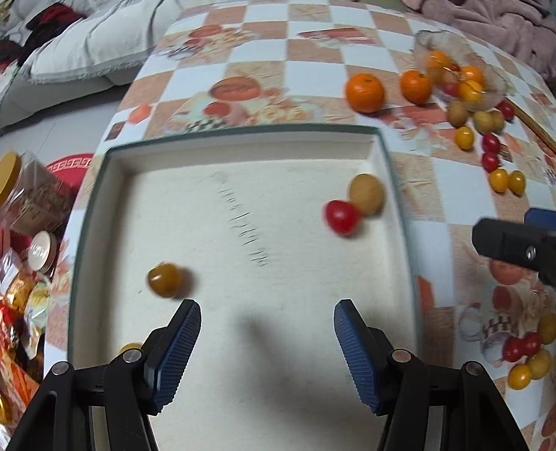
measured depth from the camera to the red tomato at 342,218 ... 15.7 cm.
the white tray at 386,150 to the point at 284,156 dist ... 7.6 cm.
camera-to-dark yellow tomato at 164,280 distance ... 14.3 cm.
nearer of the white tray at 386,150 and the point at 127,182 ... The white tray at 386,150.
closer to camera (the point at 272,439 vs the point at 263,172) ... The point at 272,439.
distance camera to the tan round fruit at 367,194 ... 16.0 cm.
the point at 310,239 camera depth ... 17.0 cm.
